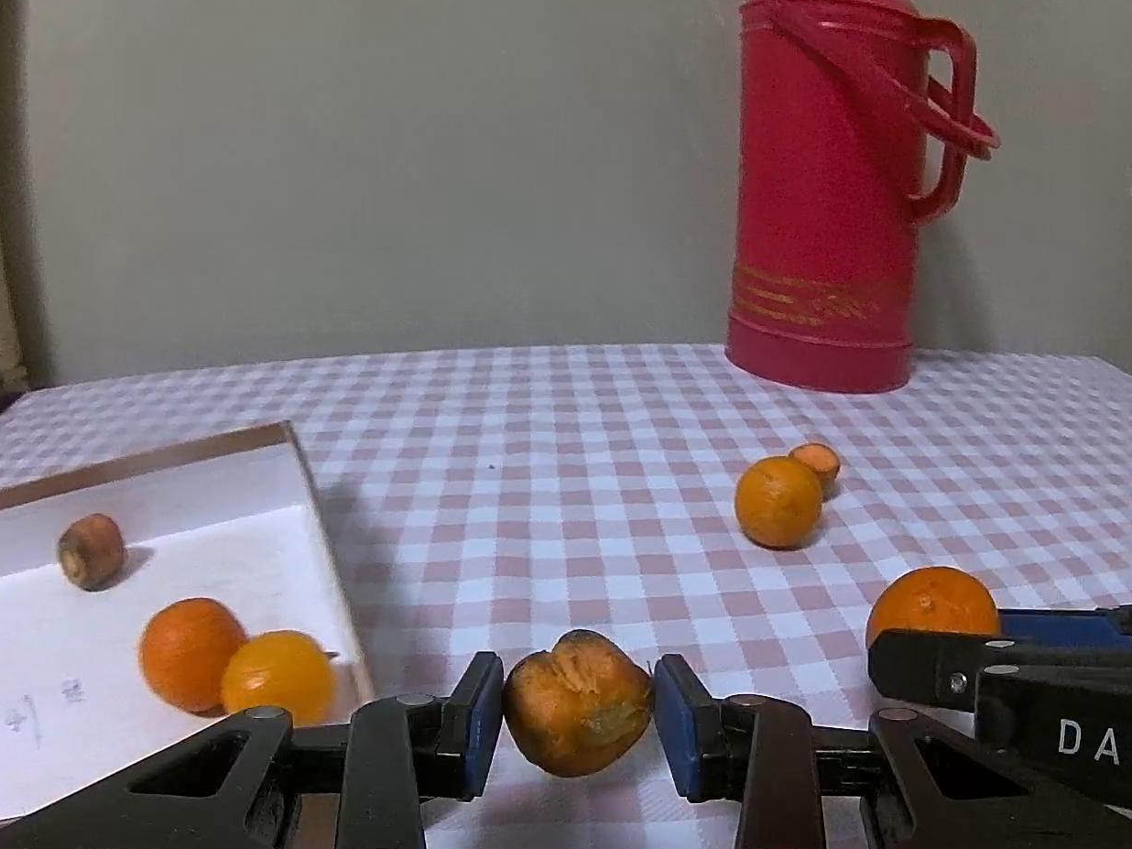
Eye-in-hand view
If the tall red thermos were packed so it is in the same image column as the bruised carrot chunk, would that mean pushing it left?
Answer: Yes.
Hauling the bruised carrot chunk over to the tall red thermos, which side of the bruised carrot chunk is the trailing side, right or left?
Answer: Left.
